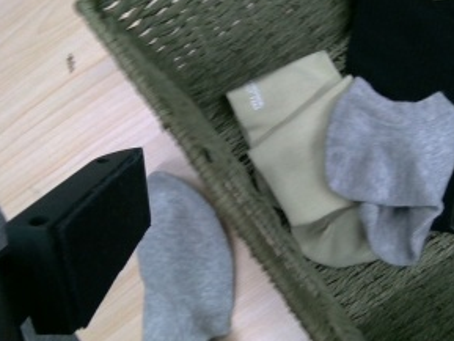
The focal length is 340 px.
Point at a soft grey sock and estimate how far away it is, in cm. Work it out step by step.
Pixel: (186, 263)
Opposite edges: (140, 262), (231, 262)
Apparent size = 231 - 140 = 91 px
True size ≈ 6.5 cm
Depth = focal length * true size / apparent size = 340 * 6.5 / 91 = 24.3 cm
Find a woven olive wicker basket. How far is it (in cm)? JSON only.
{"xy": [197, 32], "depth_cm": 21.0}
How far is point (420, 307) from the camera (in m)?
0.230
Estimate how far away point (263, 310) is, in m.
0.245
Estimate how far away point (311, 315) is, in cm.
13.3
